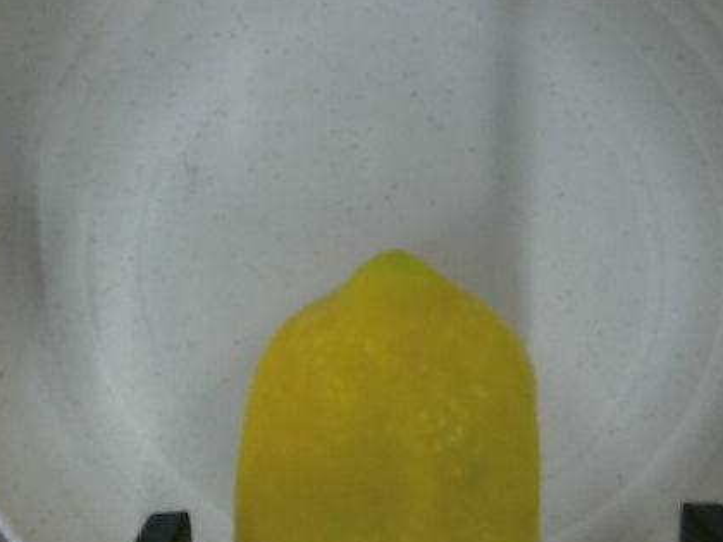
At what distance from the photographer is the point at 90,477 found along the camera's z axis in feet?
0.630

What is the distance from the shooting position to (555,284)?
175 mm

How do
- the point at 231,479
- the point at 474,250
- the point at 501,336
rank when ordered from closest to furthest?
the point at 501,336
the point at 474,250
the point at 231,479

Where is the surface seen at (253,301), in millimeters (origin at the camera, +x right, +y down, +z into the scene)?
(-25, 7, 185)

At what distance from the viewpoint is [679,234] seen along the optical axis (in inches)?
6.65

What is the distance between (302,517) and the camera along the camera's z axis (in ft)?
0.447

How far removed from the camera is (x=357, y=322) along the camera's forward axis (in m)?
0.137

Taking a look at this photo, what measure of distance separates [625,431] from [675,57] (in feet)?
0.273

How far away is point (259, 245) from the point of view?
18.1 centimetres

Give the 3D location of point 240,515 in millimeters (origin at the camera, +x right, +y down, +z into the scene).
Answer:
(-22, 45, 148)

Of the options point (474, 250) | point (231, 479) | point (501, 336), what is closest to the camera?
point (501, 336)

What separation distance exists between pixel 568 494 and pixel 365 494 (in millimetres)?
76

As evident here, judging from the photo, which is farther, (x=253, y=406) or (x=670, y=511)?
(x=670, y=511)

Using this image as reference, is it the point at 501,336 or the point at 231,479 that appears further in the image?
the point at 231,479

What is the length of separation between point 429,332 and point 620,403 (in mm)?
68

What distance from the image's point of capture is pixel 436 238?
0.176m

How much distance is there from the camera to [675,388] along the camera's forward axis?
0.177m

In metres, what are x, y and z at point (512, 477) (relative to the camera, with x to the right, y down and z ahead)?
(0.025, 0.034, 0.134)

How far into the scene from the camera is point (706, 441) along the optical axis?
178 mm

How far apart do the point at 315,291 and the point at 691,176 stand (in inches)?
3.35

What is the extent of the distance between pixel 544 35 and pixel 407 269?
0.058 metres

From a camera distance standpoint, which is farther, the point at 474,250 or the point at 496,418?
the point at 474,250

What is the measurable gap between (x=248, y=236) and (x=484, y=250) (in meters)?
0.053
